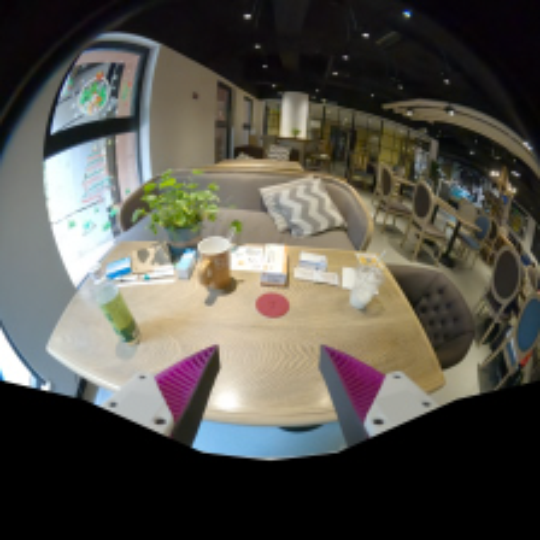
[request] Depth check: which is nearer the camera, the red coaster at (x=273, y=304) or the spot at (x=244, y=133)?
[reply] The red coaster at (x=273, y=304)
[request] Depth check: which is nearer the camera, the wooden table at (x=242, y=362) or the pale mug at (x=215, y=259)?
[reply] The wooden table
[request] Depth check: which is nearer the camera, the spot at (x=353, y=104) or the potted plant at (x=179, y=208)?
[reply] The potted plant at (x=179, y=208)
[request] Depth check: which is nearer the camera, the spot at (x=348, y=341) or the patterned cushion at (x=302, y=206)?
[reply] The spot at (x=348, y=341)
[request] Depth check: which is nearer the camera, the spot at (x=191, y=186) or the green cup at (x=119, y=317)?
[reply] The green cup at (x=119, y=317)
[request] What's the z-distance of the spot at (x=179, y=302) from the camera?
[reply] About 54.1 cm
